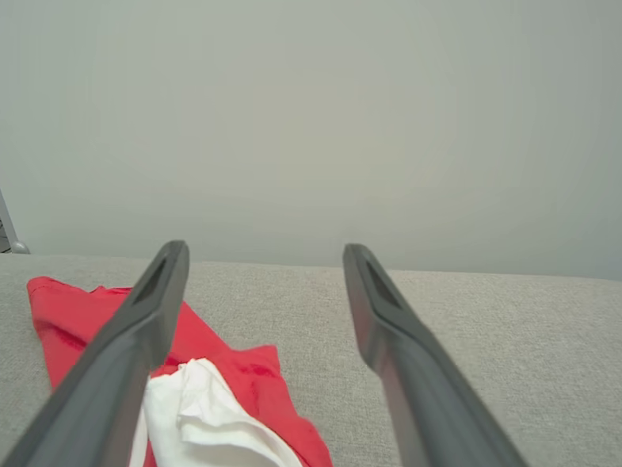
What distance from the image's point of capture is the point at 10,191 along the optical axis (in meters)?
0.719

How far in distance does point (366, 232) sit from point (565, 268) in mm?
302

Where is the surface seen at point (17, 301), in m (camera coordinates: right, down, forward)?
(-0.314, 0.075, 0.376)

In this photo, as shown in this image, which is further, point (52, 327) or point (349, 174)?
point (349, 174)

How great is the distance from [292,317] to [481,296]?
0.198m

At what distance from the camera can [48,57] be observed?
0.583 m

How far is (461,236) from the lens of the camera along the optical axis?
0.648 m

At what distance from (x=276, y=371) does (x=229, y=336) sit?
108 millimetres

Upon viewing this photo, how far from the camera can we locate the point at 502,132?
57.1 centimetres

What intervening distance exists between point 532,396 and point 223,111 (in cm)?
51.7

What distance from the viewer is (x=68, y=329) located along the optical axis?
292mm

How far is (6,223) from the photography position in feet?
2.492

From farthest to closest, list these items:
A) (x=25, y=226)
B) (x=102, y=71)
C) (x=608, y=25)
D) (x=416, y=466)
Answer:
(x=25, y=226), (x=102, y=71), (x=608, y=25), (x=416, y=466)

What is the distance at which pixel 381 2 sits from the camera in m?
0.508

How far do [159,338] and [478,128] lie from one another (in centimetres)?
58.0

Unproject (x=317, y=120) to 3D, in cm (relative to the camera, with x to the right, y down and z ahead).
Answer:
(0.9, -17.0, 58.7)

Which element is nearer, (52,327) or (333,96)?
(52,327)

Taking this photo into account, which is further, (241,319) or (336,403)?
(241,319)

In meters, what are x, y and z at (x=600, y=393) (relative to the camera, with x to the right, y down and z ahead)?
(0.206, 0.115, 0.309)

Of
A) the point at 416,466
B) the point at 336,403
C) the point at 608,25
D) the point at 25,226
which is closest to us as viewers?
the point at 416,466

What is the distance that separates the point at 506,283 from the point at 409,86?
28.4 centimetres

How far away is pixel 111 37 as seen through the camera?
1.832ft

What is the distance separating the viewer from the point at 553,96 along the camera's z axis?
54.3 centimetres
